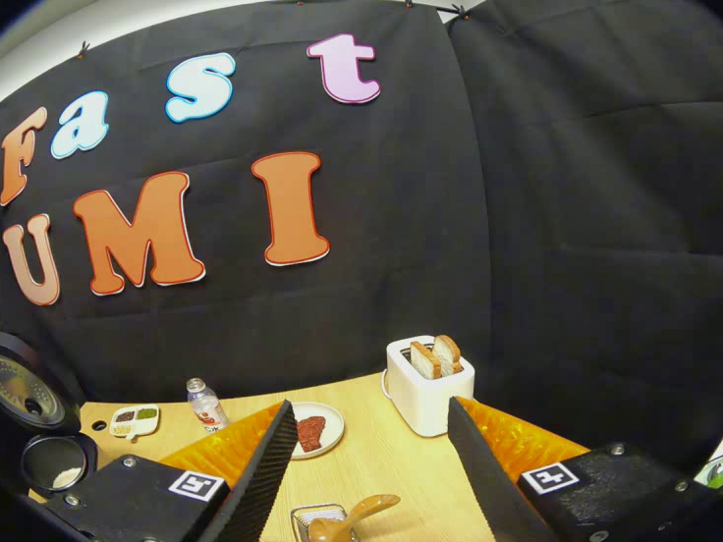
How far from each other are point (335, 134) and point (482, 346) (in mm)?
832

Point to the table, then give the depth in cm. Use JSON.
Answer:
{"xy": [412, 484], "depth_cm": 39.8}

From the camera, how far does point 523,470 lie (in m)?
0.072

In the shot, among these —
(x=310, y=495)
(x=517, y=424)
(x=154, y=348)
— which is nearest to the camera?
(x=517, y=424)

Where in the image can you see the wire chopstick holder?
[326, 533]

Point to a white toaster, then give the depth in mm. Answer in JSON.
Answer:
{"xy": [429, 386], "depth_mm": 481}

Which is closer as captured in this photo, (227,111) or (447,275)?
(227,111)

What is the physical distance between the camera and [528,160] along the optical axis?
672mm

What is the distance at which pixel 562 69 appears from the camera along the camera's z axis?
488mm

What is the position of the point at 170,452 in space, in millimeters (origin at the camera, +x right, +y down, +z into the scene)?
(-427, 461, 490)

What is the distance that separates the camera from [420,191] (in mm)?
790

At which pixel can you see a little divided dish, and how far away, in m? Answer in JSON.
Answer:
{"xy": [135, 420], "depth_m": 0.568}

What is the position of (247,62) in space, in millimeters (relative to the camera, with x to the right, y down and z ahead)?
(-308, -624, 615)

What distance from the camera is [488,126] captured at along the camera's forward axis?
2.488 feet

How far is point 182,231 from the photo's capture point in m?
0.674

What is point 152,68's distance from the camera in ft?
1.777

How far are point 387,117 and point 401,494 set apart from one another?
93.5cm

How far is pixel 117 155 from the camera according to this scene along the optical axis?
0.582m

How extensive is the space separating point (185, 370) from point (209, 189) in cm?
56.1

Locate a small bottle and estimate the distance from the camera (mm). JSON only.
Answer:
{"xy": [207, 406], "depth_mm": 532}

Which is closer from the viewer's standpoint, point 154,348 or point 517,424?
point 517,424

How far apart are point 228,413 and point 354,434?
0.326m

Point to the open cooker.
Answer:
[53, 464]
